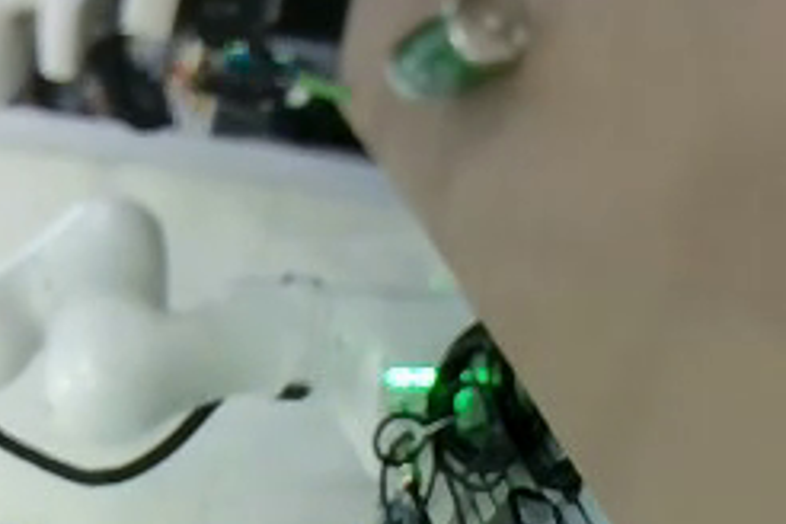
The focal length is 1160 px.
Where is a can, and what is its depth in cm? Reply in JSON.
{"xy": [461, 49], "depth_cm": 69.6}
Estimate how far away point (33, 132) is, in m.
1.915
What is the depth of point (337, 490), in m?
2.245
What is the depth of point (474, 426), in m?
1.019
